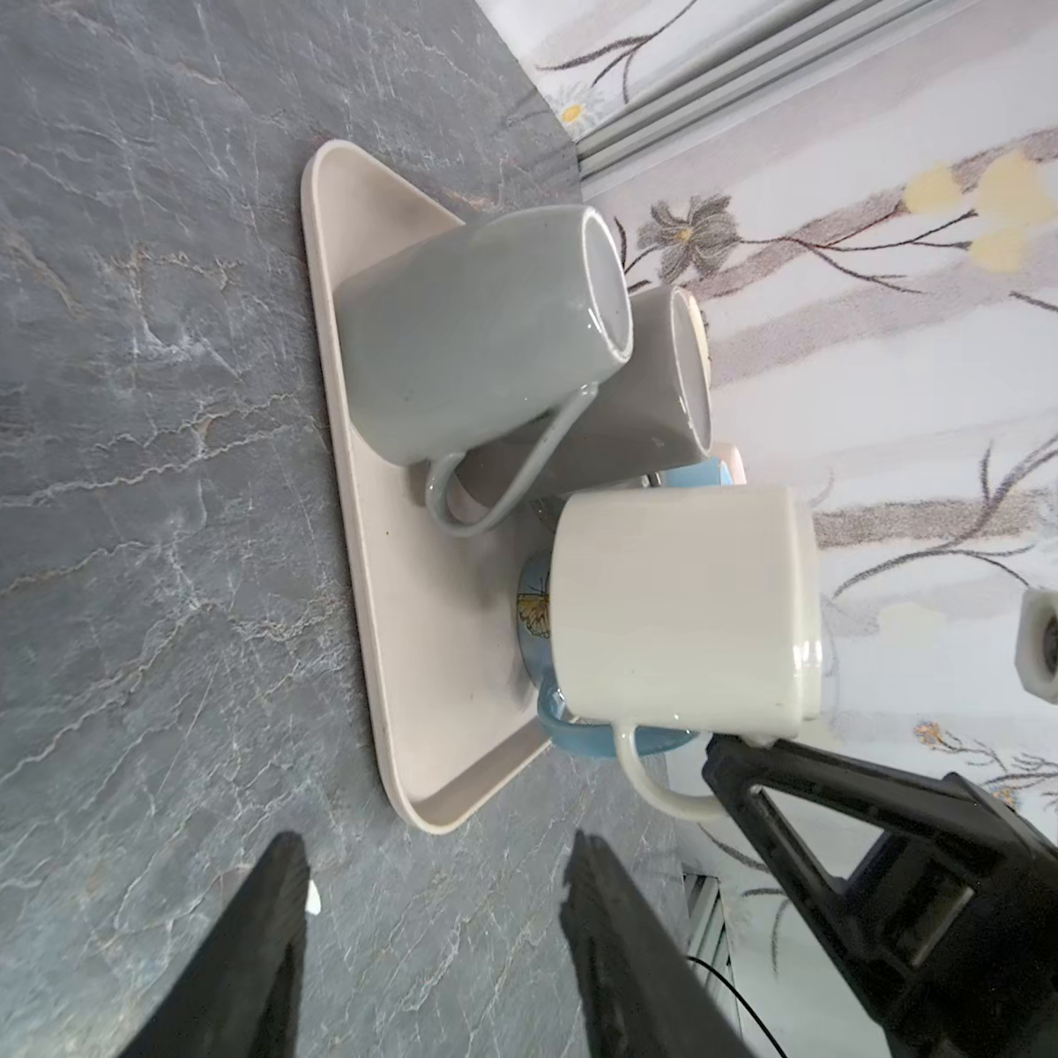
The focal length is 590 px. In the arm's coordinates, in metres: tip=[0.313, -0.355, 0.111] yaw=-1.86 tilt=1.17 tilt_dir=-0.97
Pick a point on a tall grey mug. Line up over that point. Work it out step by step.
Tall grey mug: pixel (481, 324)
Where the gripper would land: (104, 822)
Error right in the image: about 0.065 m
Error up in the image: about 0.146 m
Image right, in the arm's axes = (cos(yaw), sin(yaw)) = (cos(-1.86), sin(-1.86)) = (-0.285, -0.958)
Image up, in the arm's axes = (-sin(yaw), cos(yaw)) = (0.958, -0.285)
Move = error right * image right + error up * image up = 0.065 * (-0.285, -0.958) + 0.146 * (0.958, -0.285) = (0.121, -0.104) m
Goal = tip + move = (0.313, -0.355) + (0.121, -0.104) = (0.434, -0.459) m
Distance to move = sqrt(0.121^2 + (-0.104)^2) = 0.160 m
Lined up already (within 0.02 m)? 0.160 >= 0.02, so no
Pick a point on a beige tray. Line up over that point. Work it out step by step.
Beige tray: pixel (452, 696)
Where the gripper would land: (104, 822)
Error right in the image: about 0.150 m
Error up in the image: about 0.036 m
Image right, in the arm's axes = (cos(yaw), sin(yaw)) = (cos(-1.86), sin(-1.86)) = (-0.285, -0.958)
Image up, in the arm's axes = (-sin(yaw), cos(yaw)) = (0.958, -0.285)
Move = error right * image right + error up * image up = 0.150 * (-0.285, -0.958) + 0.036 * (0.958, -0.285) = (-0.008, -0.154) m
Goal = tip + move = (0.313, -0.355) + (-0.008, -0.154) = (0.305, -0.509) m
Distance to move = sqrt((-0.008)^2 + (-0.154)^2) = 0.154 m
Lined up already (within 0.02 m)? 0.154 >= 0.02, so no
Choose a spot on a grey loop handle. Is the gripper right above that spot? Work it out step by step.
Grey loop handle: pixel (581, 398)
Where the gripper would land: (104, 822)
Error right in the image: about 0.100 m
Error up in the image: about 0.128 m
Image right, in the arm's axes = (cos(yaw), sin(yaw)) = (cos(-1.86), sin(-1.86)) = (-0.285, -0.958)
Image up, in the arm's axes = (-sin(yaw), cos(yaw)) = (0.958, -0.285)
Move = error right * image right + error up * image up = 0.100 * (-0.285, -0.958) + 0.128 * (0.958, -0.285) = (0.094, -0.132) m
Goal = tip + move = (0.313, -0.355) + (0.094, -0.132) = (0.407, -0.487) m
Distance to move = sqrt(0.094^2 + (-0.132)^2) = 0.162 m
Lined up (within 0.02 m)? 0.162 >= 0.02, so no
